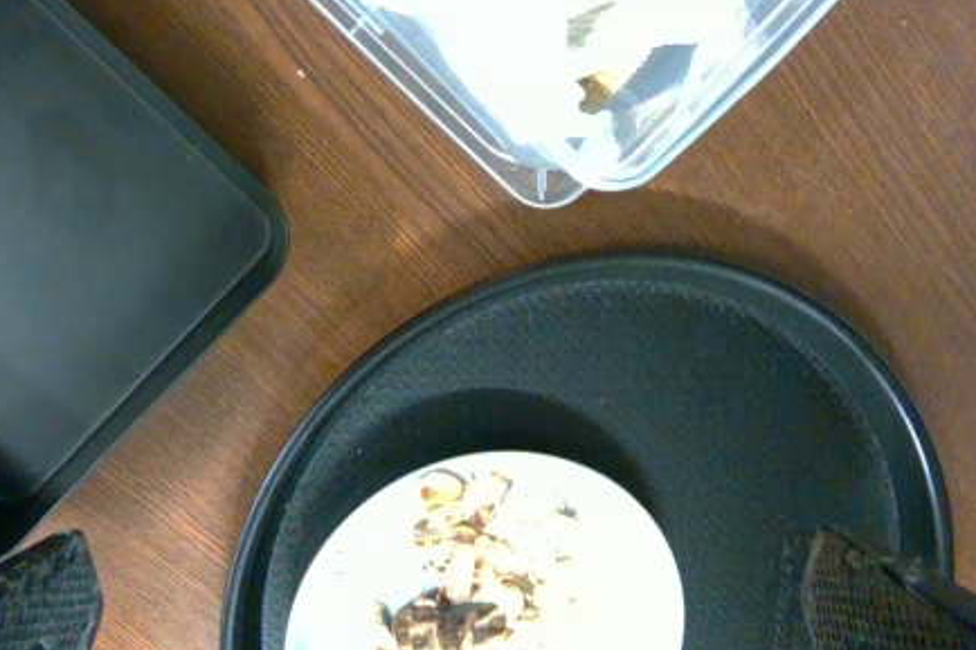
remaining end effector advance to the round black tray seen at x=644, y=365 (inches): 9
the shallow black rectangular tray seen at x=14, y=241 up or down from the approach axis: down
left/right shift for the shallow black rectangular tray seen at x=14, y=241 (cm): left by 18
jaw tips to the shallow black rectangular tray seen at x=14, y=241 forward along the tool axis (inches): 8
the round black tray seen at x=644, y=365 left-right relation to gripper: right
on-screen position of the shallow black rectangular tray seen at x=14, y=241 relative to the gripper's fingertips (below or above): above
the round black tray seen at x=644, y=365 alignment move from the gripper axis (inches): right by 3 / down by 4
